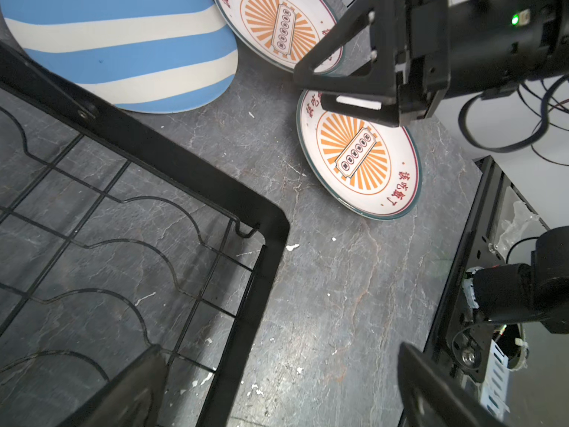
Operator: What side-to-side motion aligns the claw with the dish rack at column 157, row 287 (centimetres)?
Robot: left 9.7 cm
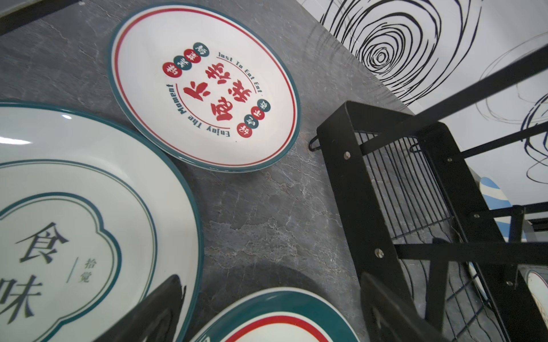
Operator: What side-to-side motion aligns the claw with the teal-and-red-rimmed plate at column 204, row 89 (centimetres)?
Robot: left 7.8 cm
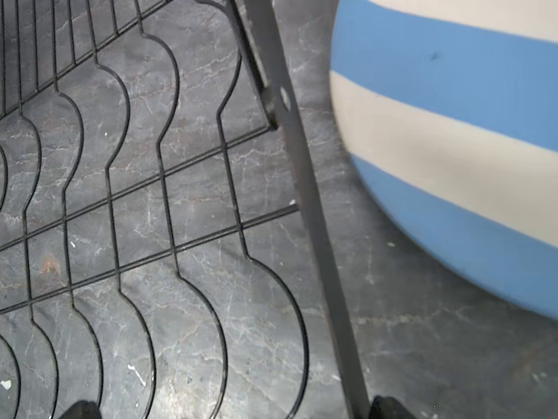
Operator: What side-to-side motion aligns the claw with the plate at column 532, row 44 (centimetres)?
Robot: right 11.1 cm
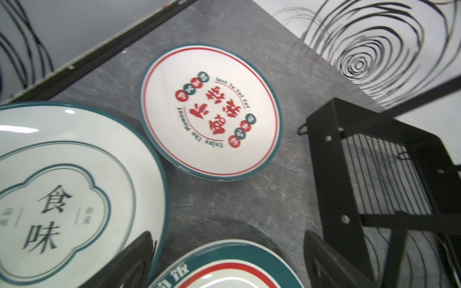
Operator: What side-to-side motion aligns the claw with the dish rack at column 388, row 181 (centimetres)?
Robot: right 31.6 cm
